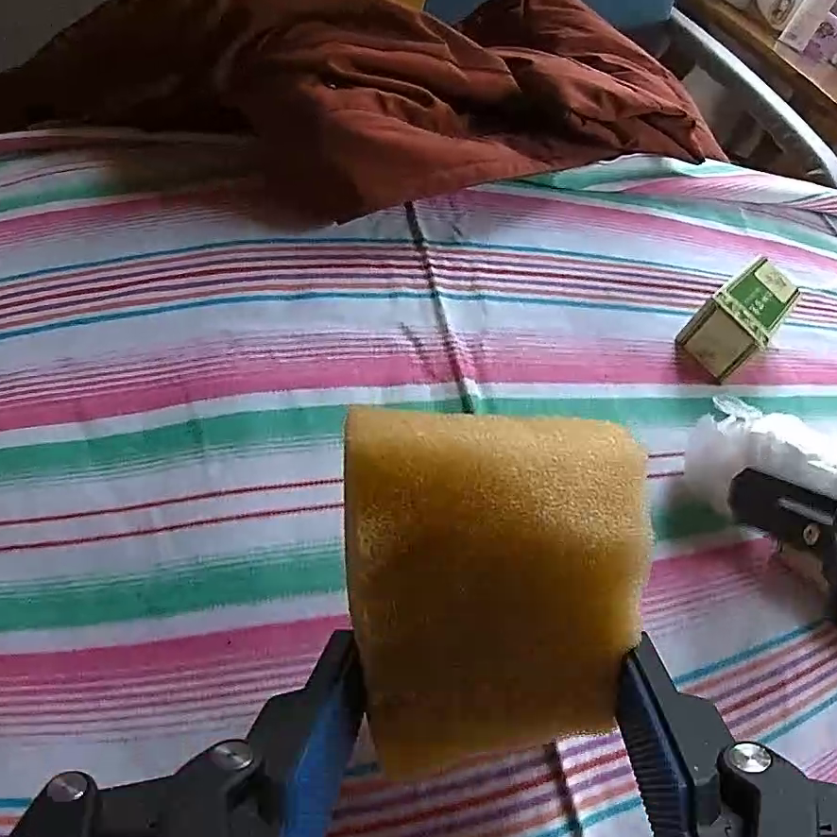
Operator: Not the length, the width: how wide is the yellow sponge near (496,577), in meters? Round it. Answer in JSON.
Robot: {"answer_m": 0.05}
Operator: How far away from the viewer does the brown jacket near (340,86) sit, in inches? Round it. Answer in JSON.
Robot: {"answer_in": 7}
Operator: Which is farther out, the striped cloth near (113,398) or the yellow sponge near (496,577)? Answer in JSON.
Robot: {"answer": "striped cloth"}
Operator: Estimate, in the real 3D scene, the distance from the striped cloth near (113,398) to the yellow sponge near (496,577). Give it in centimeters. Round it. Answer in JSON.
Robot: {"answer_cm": 14}
